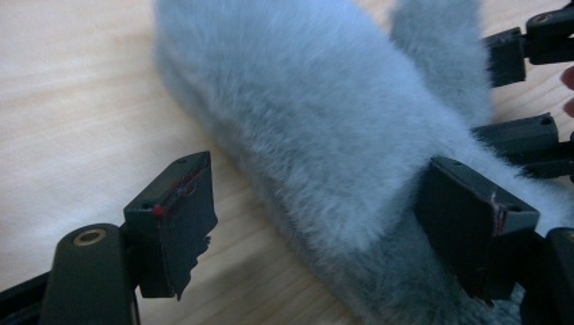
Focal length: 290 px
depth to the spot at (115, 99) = 13 cm
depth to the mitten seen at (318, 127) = 9 cm
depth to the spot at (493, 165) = 9 cm
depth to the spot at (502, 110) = 18 cm
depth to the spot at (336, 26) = 9 cm
